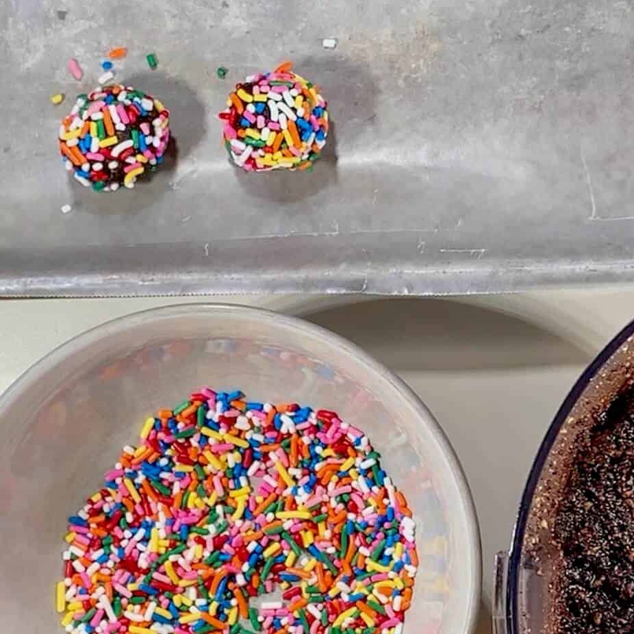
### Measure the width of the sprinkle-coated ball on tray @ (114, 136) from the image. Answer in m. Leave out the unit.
0.03

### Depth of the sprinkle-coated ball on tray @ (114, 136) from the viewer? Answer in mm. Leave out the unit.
441

